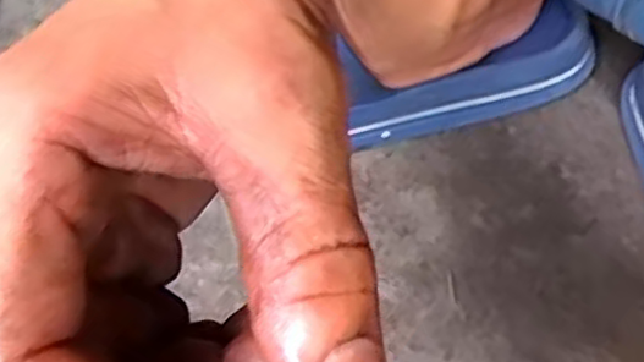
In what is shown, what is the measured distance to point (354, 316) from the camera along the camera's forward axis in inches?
5.75

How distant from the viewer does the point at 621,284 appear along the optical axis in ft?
1.279

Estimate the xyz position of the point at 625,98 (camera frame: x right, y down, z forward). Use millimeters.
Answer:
(156, -43, 437)

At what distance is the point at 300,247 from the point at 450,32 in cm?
25.7

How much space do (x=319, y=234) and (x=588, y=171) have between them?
310mm

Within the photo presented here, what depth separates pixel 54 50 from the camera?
0.482ft

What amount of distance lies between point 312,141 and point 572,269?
277 mm

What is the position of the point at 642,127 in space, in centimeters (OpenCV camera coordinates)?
(15.6, -2.7, 41.7)

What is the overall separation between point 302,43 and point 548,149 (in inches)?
12.19

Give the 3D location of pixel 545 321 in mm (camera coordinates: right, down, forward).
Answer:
(98, 61, 382)

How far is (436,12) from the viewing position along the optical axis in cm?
37.1

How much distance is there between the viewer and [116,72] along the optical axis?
0.146 metres

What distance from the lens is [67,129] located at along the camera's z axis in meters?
0.141

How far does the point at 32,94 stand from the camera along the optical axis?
142 millimetres

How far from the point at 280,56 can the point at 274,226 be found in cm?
3.0

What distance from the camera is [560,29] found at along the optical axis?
1.467 feet

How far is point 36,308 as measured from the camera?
0.133 meters
